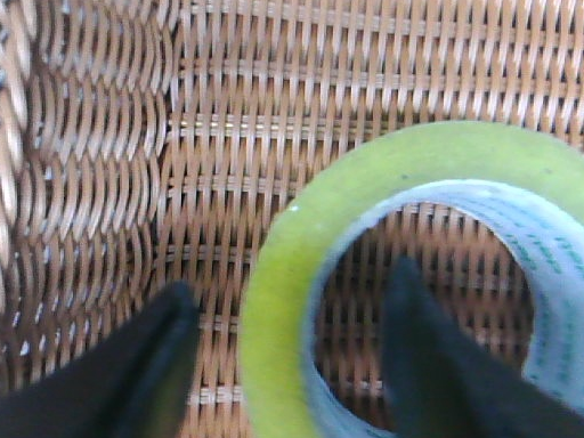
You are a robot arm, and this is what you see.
Given point (66, 379) and point (480, 14), return the one closer to the camera.
A. point (66, 379)
B. point (480, 14)
Answer: A.
At what distance from the camera does point (86, 108) appear?
A. 6.6 inches
B. 13.3 inches
C. 26.9 inches
D. 54.3 inches
Answer: A.
Which is nearest the camera out of point (224, 63) and point (65, 137)?
A. point (65, 137)
B. point (224, 63)
Answer: A.
Determine whether point (266, 108) is positioned at a distance of less than 5.1 inches from the camera.
A. Yes
B. No
Answer: B.
Quick check: how far is point (86, 108) from point (224, 63)?
A. 2.2 inches
B. 3.4 inches
C. 5.2 inches
D. 8.1 inches
Answer: A.
Range to point (115, 282)?
A. 7.3 inches
B. 3.9 inches
Answer: A.
Not the pixel distance, the real one: how far is point (480, 14) from point (266, 108)?
A. 3.4 inches
B. 7.2 inches
Answer: A.
